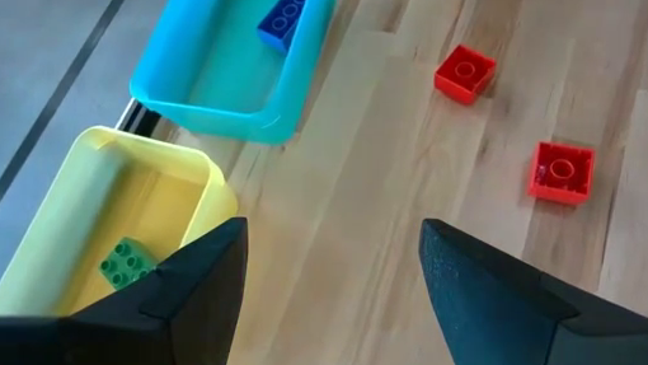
Q: In a 1x2 grid whose cells are indexed by decreasing x, which cell contains the green block located at column 127, row 265, column 1 or column 0?
A: column 1
Q: After a left-right flip of the image, is the blue brick located at column 277, row 26 to the right or left of the green block located at column 127, row 265?
A: left
Q: Which side of the red block located at column 463, row 75, right or left, should a spoon go if it must sit between the red block located at column 463, row 75 and the blue brick located at column 277, row 26 in the picture?
A: left
Q: To drag a selection box from the center of the red block located at column 463, row 75 to the center of the green block located at column 127, row 265 in top-origin pixel coordinates, would the y displacement be positive or negative?
A: positive
